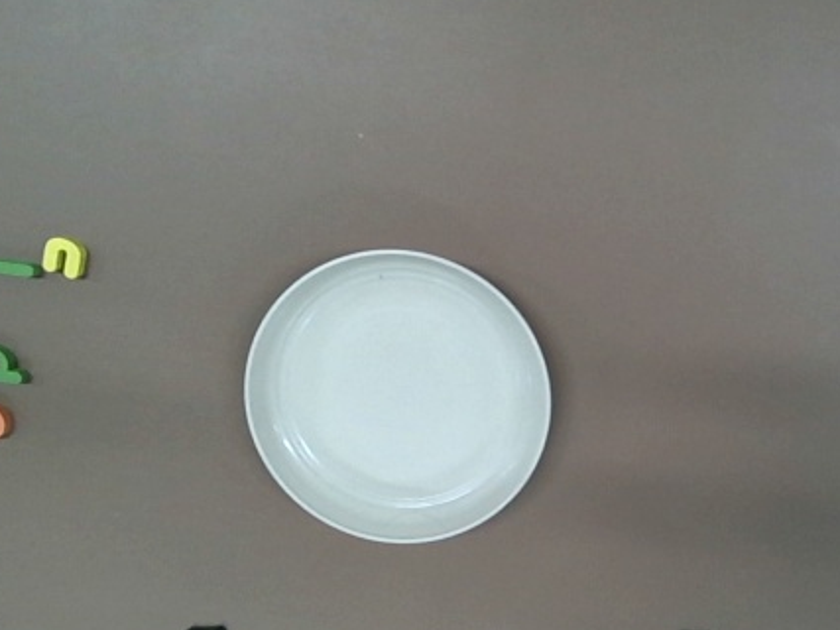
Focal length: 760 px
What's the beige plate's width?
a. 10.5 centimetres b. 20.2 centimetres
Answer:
b. 20.2 centimetres
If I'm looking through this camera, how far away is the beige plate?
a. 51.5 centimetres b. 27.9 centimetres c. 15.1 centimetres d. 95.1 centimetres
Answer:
a. 51.5 centimetres
